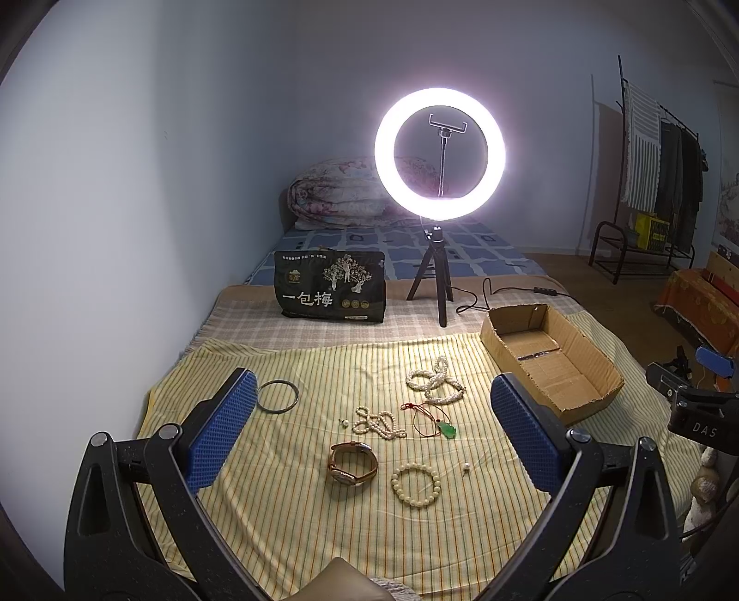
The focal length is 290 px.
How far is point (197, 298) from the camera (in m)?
0.565
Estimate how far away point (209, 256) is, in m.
0.623
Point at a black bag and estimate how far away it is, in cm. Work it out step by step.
Pixel: (317, 285)
Edge pixels: (274, 283), (385, 287)
Size in the image = sqrt((385 - 274)^2 + (287 - 283)^2) = 111 px
Physical size: about 23.7 cm
Distance = focal length * physical size / size in the image = 290 * 23.7 / 111 = 61.9 cm
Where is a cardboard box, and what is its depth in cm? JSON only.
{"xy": [563, 370], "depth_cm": 42.0}
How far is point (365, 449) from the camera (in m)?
0.318
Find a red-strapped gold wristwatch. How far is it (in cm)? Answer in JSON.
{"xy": [342, 476], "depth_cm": 27.9}
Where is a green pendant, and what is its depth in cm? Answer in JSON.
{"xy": [445, 428], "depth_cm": 35.1}
